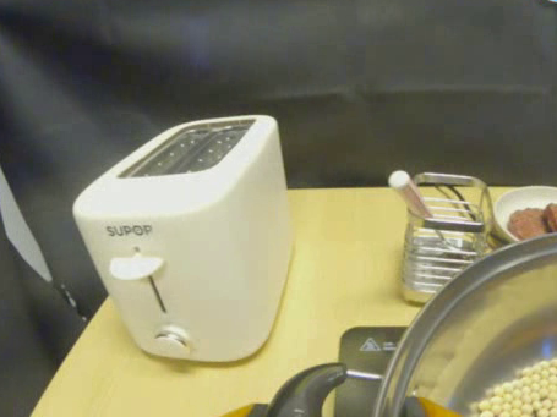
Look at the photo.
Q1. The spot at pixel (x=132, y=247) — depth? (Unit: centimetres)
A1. 24.8

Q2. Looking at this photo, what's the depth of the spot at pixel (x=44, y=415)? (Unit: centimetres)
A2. 26.0

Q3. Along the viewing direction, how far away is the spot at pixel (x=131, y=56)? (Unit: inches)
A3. 20.8

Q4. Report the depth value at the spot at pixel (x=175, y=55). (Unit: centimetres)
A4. 52.6

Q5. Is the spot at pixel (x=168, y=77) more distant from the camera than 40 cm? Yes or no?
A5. Yes.

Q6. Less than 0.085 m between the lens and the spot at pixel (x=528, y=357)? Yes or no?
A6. No.

